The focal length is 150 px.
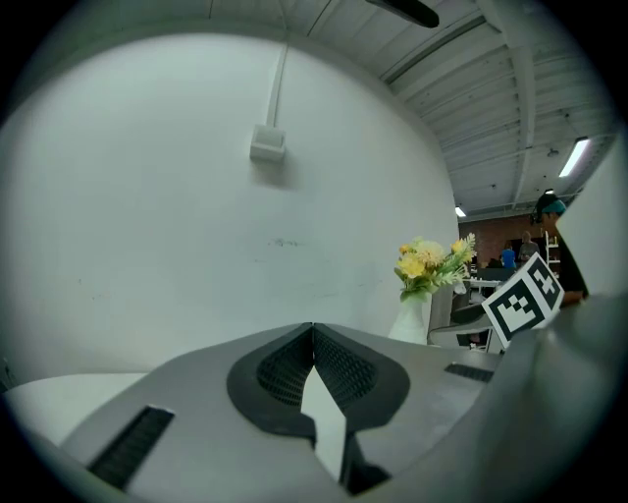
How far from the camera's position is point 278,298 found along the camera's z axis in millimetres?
357

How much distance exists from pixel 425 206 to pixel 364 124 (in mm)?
621

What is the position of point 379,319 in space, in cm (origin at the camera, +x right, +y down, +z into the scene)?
(26.0, 27.0, 53.2)

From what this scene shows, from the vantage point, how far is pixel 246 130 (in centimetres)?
32.4

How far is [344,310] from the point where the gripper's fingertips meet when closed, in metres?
0.380

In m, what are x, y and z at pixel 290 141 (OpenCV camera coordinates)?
(-0.069, -0.333, 0.385)

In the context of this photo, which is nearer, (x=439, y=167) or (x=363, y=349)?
(x=363, y=349)

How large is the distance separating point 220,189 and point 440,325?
123.9cm

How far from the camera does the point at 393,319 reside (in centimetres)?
58.3

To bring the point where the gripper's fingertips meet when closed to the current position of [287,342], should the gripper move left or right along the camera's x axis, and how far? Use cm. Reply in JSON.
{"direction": "left", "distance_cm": 2.3}

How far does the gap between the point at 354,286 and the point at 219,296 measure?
15.44 inches

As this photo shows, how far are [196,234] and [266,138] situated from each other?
284mm

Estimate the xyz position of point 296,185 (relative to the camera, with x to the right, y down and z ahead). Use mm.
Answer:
(-48, -187, 391)

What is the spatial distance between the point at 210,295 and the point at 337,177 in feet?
1.621

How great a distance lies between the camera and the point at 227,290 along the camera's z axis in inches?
11.91

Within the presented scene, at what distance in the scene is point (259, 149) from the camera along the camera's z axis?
1.010 ft

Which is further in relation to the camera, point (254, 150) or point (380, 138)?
point (380, 138)

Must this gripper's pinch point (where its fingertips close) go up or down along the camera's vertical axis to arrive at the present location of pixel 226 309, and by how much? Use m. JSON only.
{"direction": "down", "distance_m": 0.079}

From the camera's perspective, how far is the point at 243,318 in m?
0.315

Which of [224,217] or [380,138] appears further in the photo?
[380,138]

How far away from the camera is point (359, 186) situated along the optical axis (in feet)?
1.667

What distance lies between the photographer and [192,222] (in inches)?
10.68

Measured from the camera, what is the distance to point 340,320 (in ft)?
1.453

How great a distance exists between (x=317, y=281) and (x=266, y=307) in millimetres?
153

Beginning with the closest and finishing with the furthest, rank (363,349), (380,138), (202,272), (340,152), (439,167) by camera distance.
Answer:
(363,349) → (202,272) → (340,152) → (380,138) → (439,167)

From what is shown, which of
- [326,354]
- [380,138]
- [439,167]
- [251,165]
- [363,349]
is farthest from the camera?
[439,167]

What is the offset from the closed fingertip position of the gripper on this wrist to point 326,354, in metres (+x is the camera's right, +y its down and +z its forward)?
(0.000, 0.014, -0.023)
